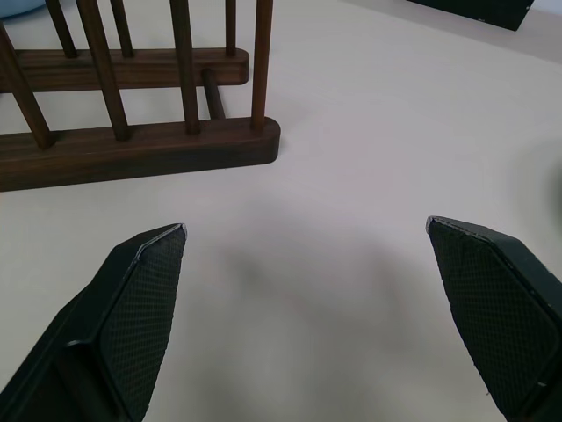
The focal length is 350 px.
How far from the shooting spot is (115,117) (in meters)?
0.172

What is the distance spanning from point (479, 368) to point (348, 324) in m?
0.065

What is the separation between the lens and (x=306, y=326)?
5.49 inches

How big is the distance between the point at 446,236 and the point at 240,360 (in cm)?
8.2

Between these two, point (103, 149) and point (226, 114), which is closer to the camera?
point (103, 149)

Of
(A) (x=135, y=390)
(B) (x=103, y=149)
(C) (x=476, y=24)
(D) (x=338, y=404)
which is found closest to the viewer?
(A) (x=135, y=390)

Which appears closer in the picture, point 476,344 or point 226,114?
point 476,344

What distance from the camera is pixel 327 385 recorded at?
0.123 metres

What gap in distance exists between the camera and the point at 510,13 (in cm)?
44.1

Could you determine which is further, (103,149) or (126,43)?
(126,43)

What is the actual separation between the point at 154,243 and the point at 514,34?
54.1 centimetres

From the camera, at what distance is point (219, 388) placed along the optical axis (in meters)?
0.114

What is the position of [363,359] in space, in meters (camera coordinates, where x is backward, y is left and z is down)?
(-0.127, -0.032, 0.055)

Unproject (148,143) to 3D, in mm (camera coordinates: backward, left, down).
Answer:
(-186, 69, -36)

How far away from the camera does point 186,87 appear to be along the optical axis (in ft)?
0.574

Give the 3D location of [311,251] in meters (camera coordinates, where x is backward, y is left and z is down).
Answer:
(-0.165, -0.016, 0.019)

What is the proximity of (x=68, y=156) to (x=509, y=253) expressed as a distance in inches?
7.49

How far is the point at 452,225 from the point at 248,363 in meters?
0.083

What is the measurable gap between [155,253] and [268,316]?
0.073m

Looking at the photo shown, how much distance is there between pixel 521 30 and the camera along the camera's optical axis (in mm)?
454

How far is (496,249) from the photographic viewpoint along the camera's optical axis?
0.239 feet

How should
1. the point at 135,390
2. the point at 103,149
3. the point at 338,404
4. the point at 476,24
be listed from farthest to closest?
the point at 476,24, the point at 103,149, the point at 338,404, the point at 135,390

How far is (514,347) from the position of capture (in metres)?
0.066
